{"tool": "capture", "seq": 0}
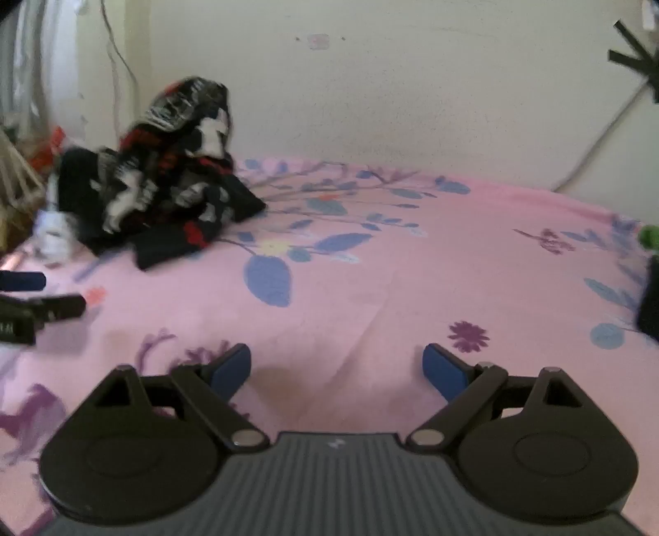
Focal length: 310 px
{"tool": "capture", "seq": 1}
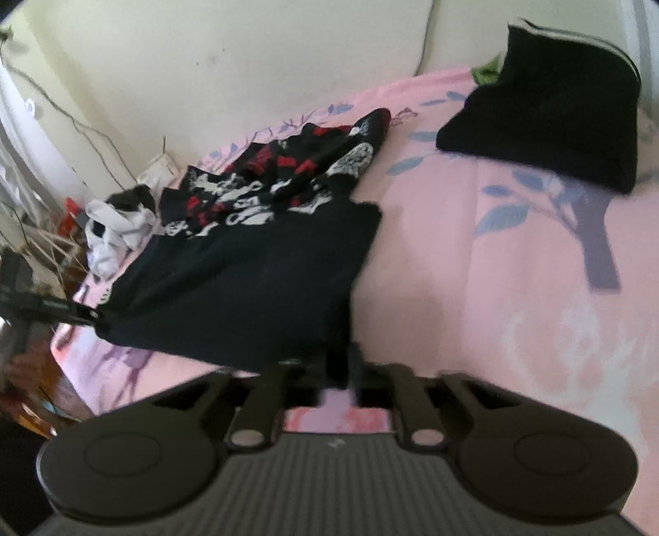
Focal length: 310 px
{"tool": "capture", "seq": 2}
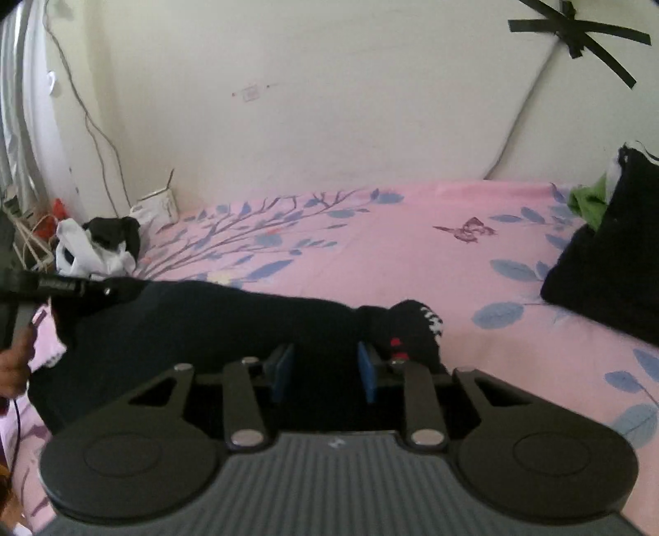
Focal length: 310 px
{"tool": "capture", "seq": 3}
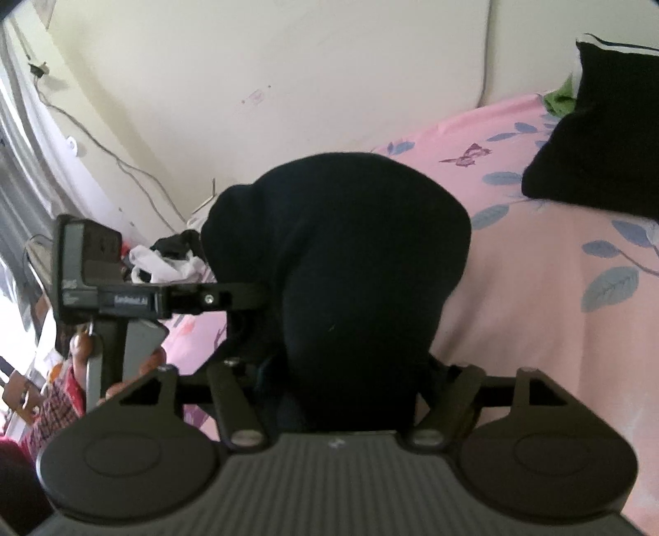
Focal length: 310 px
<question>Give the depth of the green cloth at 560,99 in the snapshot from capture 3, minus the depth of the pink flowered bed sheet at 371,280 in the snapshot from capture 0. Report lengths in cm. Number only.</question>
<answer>3.8</answer>
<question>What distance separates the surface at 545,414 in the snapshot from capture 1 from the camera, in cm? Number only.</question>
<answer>5.5</answer>
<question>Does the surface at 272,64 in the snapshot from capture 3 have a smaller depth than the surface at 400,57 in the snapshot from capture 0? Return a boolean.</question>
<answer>False</answer>
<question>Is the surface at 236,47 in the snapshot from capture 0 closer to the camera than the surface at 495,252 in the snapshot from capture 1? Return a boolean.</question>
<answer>False</answer>
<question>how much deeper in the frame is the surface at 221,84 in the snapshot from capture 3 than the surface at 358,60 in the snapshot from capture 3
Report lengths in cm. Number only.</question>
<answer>10.2</answer>
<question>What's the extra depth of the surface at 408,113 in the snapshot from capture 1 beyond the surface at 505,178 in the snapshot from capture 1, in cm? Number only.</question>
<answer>15.8</answer>
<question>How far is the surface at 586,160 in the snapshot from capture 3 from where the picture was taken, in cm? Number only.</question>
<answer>16.0</answer>
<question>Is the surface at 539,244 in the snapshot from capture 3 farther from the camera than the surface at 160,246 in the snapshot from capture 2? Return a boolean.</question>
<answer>False</answer>
